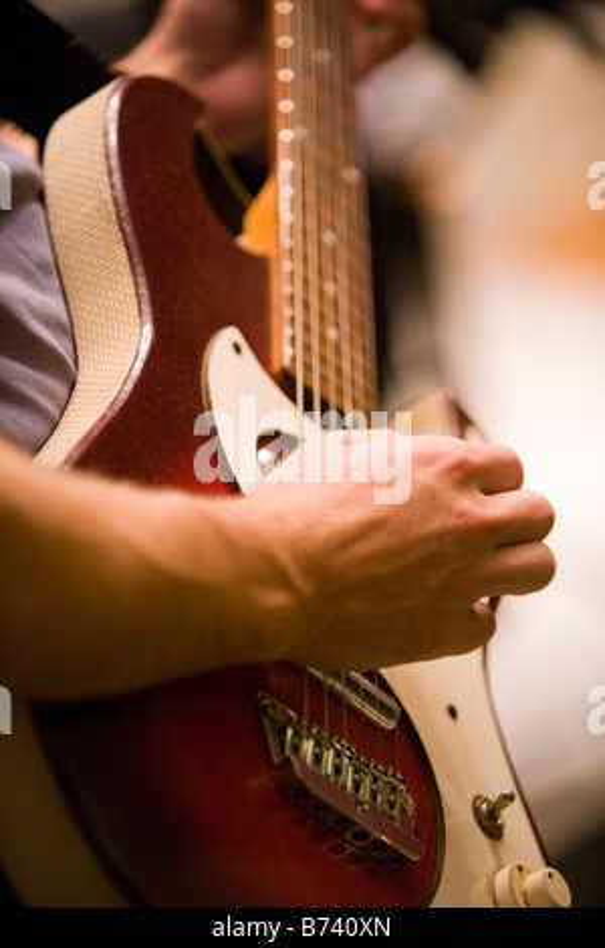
- approx. length of the guitar bridge: 8.2 cm.
